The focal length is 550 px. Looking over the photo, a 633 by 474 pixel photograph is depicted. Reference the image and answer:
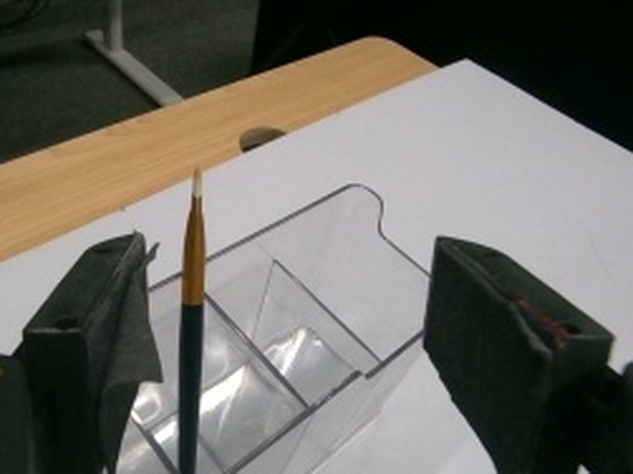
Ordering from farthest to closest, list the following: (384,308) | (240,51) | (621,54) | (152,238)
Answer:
(240,51) → (621,54) → (152,238) → (384,308)

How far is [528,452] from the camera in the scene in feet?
0.255

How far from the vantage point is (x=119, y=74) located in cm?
161.9

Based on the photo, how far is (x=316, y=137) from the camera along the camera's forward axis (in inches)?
16.44

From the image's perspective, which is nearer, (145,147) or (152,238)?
(152,238)

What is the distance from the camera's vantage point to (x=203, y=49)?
1.799 meters

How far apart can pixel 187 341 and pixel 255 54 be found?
1428 millimetres

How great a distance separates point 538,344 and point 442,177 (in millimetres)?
353

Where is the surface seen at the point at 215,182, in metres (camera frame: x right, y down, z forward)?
(-0.067, -0.036, 0.357)

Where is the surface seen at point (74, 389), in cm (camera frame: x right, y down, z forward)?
(-3.2, 2.0, 6.8)

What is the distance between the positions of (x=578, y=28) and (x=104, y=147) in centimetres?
65.0

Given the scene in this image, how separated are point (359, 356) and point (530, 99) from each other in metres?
0.406

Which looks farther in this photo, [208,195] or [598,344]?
[208,195]

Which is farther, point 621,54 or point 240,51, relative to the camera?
point 240,51

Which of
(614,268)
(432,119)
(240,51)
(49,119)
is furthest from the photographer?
(240,51)

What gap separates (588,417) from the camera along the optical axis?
0.075 meters

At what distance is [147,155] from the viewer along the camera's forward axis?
15.52 inches

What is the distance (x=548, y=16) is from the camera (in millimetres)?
802

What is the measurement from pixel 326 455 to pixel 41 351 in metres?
0.202

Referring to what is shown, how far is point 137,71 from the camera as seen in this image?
157.5 centimetres

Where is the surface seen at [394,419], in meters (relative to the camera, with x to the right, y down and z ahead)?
(0.037, 0.089, 0.272)

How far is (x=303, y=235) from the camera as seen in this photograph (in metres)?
0.217

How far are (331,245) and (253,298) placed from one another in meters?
0.043
